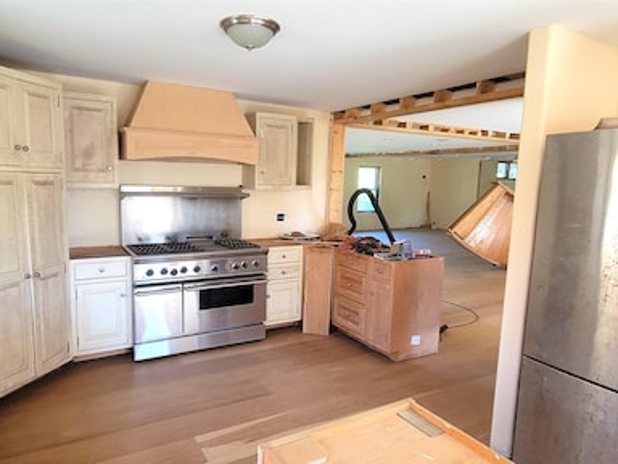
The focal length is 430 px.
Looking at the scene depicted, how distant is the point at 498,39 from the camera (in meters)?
2.44

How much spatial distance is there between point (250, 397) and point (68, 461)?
1.20 metres

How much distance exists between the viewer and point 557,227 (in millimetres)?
2164

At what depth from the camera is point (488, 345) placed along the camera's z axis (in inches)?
168

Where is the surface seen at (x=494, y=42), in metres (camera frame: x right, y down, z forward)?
(1.03, -1.06, 2.49)

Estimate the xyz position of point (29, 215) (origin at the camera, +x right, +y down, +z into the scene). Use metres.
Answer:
(-1.89, -0.11, 2.77)

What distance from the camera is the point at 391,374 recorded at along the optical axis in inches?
140

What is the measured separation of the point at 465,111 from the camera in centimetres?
471

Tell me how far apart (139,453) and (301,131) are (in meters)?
3.40

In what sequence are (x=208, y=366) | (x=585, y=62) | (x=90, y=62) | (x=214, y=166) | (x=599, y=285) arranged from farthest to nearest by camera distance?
(x=214, y=166) > (x=208, y=366) > (x=90, y=62) > (x=585, y=62) > (x=599, y=285)

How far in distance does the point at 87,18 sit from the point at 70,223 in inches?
78.4

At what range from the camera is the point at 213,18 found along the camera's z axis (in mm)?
2174

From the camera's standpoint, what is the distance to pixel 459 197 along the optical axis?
13656 mm

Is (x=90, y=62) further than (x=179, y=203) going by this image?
No

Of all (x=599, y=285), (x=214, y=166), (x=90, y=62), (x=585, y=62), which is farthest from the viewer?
(x=214, y=166)

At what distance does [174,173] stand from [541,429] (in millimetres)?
3411

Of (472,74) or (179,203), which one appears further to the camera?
(179,203)

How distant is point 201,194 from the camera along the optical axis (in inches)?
159

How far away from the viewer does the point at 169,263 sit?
11.6ft

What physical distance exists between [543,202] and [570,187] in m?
0.15

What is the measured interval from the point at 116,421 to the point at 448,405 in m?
2.26

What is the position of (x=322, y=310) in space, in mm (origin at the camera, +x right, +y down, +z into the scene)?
(120, 790, 4369)
